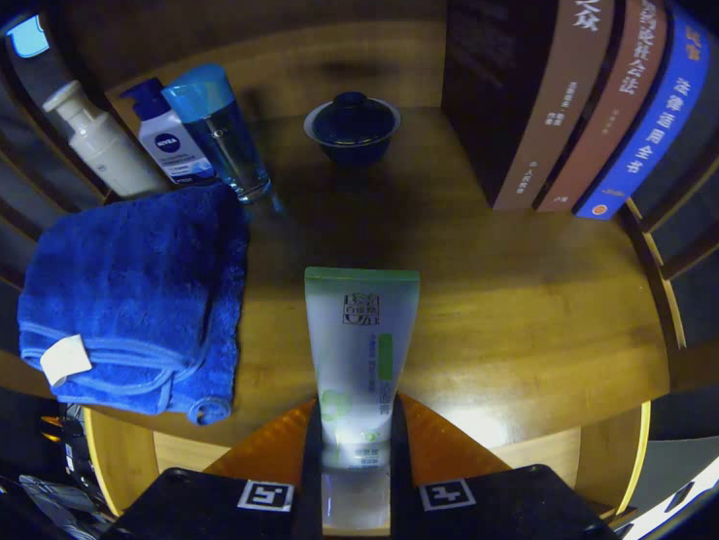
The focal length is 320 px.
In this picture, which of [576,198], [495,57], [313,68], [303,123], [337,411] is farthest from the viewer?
[303,123]

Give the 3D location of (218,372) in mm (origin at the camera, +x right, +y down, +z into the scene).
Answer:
(-86, 70, 170)

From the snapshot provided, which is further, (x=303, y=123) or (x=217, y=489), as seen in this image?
(x=303, y=123)

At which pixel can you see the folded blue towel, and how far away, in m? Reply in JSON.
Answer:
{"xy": [134, 298], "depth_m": 0.151}

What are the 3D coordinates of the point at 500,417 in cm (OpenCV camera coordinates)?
(8.7, 10.3, 16.2)

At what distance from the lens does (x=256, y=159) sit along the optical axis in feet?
0.73

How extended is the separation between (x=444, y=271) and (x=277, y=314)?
0.12 meters

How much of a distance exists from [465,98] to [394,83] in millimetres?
85

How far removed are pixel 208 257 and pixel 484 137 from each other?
218mm

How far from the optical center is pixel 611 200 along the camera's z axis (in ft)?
0.62

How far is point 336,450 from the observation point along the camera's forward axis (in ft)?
0.36

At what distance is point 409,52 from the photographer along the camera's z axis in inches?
8.91

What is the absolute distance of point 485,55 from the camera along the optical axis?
15.6cm

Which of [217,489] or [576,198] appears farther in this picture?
[576,198]

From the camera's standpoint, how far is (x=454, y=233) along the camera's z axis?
0.22 metres

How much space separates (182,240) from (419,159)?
0.20m

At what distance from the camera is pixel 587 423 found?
148 millimetres

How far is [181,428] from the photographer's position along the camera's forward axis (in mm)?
171
